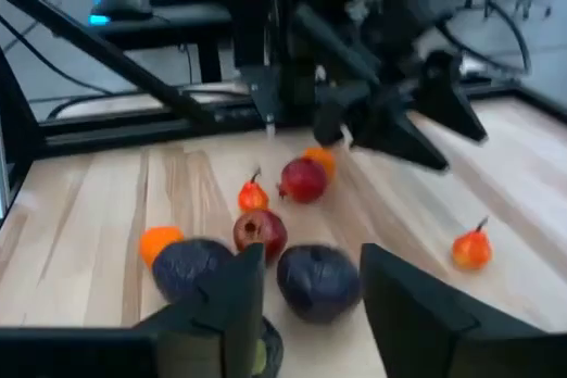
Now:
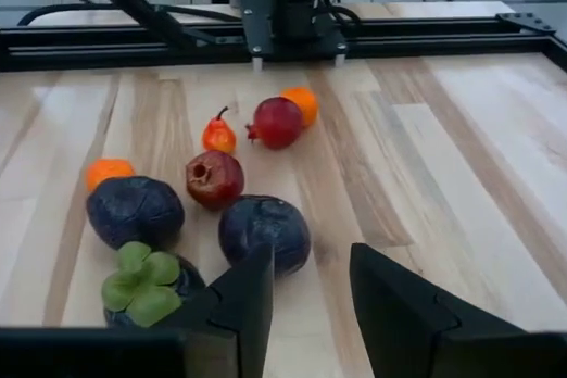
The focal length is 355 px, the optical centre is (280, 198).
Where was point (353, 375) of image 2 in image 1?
out of view
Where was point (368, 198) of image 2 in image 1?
[398, 239]
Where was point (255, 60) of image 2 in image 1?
[269, 127]
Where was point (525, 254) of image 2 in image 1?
[551, 274]
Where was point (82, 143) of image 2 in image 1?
[124, 216]
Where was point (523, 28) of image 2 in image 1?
[493, 82]
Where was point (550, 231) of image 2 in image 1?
out of view
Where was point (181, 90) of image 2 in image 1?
[207, 160]
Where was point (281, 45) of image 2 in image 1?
[290, 113]
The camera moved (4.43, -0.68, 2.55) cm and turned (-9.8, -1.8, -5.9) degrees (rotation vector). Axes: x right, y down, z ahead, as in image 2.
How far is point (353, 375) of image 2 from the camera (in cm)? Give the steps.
Match in image 1: out of view, so can't triangulate
Estimated depth ≈ 21.7 cm
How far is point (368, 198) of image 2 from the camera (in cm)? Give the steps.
Match in image 1: (398, 239)
Lens distortion: small
With the camera's turn undone = (398, 239) rotated by (9.8, 1.8, 5.9) degrees = (408, 191)
Shift in x = 408 − 368 = 40 px
Pixels from centre = 408 − 280 = 128 px
Depth = (focal length × move right − pixels from centre × move ahead) ÷ shift = (355 × 4.43 − 128 × 2.55) ÷ 40 = (1572.65 − 326.4) ÷ 40 = 1246.25 ÷ 40 = 31.2 cm
